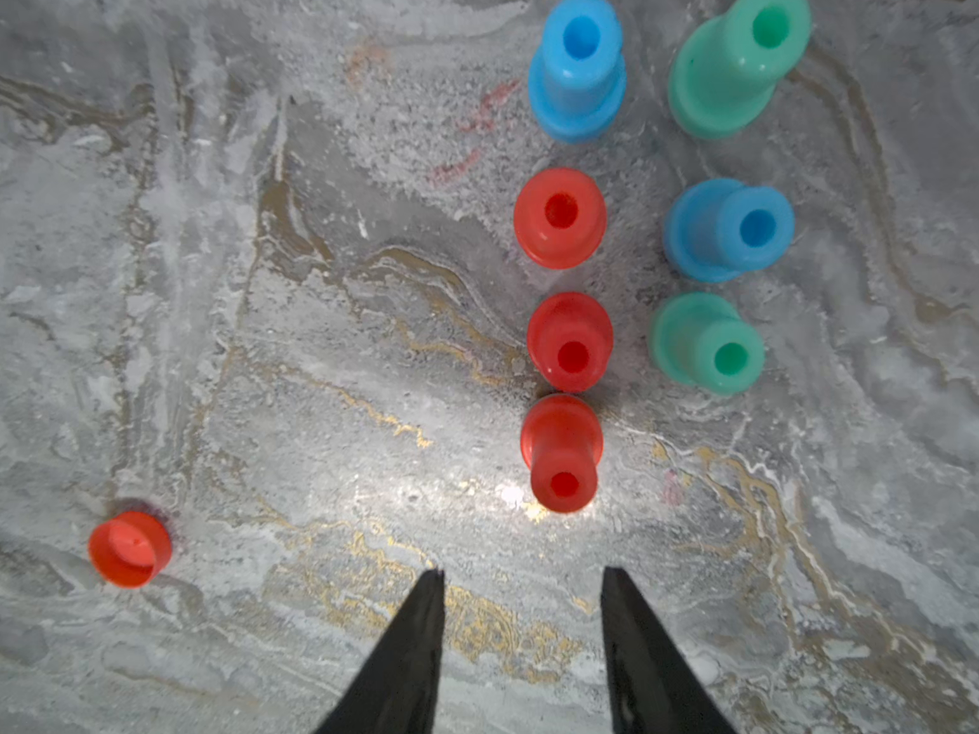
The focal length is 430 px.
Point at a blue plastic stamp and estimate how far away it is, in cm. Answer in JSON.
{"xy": [730, 224], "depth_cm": 9.4}
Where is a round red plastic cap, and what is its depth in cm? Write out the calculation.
Position in the image: (129, 542)
Edges: (107, 521), (154, 576)
Span in pixels = √((154 − 107)² + (576 − 521)²) = 72 px
Real span ≈ 2.6 cm
Depth = focal length × real span ÷ span in pixels = 430 × 2.6 ÷ 72 = 15.5 cm
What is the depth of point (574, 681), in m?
0.165
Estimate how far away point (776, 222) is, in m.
0.094
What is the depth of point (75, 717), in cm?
18.6
